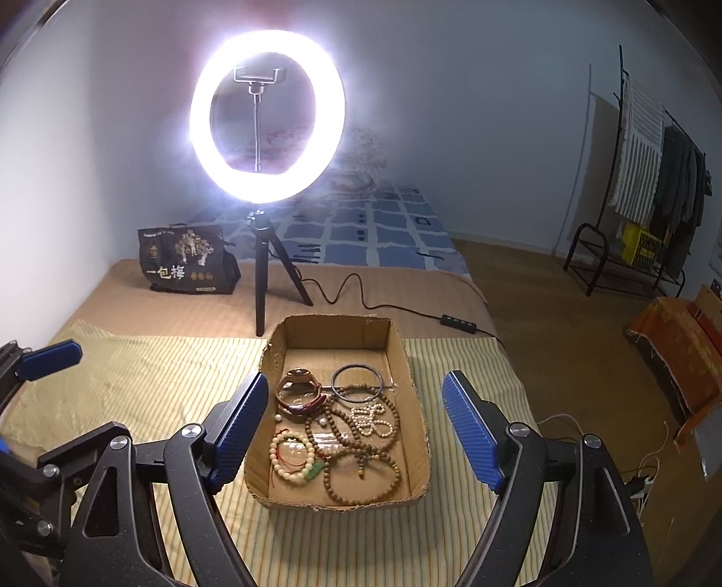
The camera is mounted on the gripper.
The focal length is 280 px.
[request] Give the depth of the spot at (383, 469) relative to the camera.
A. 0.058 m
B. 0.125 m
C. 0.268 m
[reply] C.
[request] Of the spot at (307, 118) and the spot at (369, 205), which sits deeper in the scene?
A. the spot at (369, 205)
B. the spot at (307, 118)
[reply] A.
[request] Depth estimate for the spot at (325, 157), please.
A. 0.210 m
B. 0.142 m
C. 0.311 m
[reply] C.
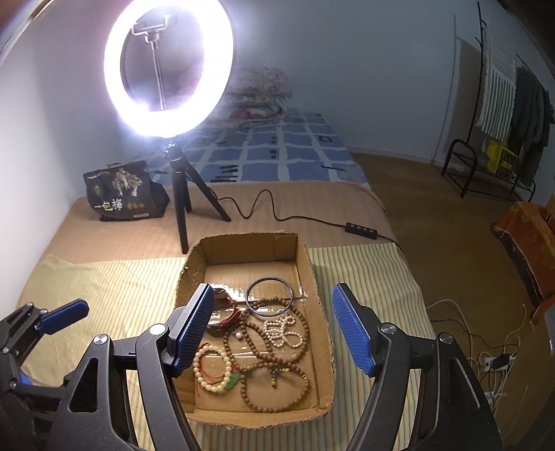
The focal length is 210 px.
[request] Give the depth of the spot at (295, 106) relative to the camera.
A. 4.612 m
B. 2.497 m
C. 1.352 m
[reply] C.
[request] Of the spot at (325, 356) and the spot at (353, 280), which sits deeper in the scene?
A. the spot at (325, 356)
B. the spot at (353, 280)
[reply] B.
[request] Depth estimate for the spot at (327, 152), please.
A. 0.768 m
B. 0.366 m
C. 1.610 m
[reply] A.
